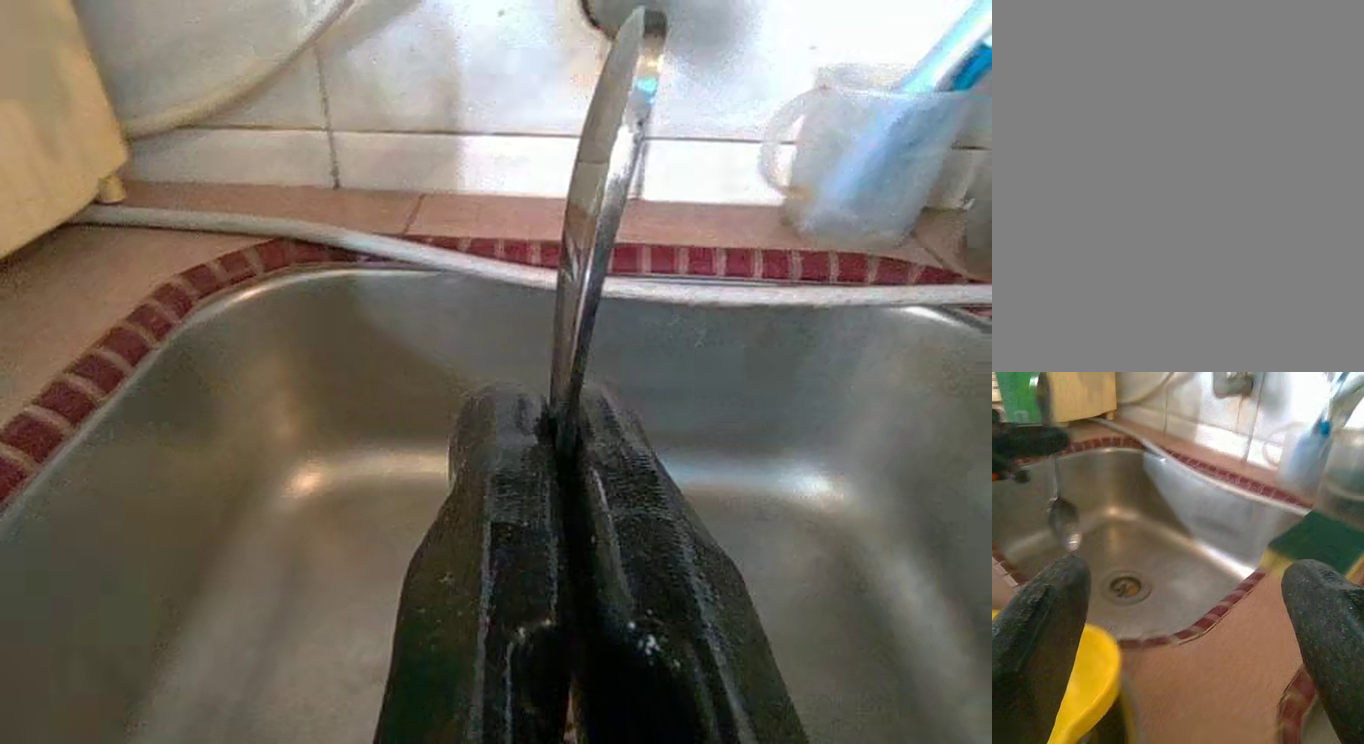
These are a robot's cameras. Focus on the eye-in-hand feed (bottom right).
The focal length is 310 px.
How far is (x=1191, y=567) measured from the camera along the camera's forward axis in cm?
54.2

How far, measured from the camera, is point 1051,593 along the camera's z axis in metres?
0.072

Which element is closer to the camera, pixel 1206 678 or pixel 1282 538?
pixel 1206 678

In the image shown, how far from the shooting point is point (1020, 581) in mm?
262

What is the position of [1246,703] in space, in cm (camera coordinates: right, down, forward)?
(4.2, 8.8, 19.1)

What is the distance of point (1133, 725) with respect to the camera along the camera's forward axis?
0.522ft

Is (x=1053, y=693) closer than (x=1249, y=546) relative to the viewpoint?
Yes

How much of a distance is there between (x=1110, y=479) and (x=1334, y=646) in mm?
567

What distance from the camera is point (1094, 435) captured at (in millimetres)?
579

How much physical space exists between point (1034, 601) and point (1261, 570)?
253 mm

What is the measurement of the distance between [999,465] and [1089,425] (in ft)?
1.382

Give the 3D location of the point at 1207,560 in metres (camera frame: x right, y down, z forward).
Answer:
(0.052, 0.004, 0.545)

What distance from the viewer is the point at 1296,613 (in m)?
0.092

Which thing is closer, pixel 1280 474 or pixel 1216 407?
pixel 1280 474

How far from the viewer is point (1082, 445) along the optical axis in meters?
0.547

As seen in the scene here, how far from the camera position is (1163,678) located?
20.0 cm

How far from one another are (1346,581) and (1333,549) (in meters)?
0.229

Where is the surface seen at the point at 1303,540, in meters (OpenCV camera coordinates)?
(0.118, -0.017, 0.296)

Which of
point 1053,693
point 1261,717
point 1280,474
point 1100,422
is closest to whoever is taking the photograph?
point 1053,693

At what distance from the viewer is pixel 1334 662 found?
2.88 inches

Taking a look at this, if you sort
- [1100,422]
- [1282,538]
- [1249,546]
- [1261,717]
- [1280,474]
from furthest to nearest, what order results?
[1100,422], [1249,546], [1280,474], [1282,538], [1261,717]

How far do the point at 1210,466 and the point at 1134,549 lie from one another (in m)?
0.202

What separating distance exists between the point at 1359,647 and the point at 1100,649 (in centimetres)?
10.9
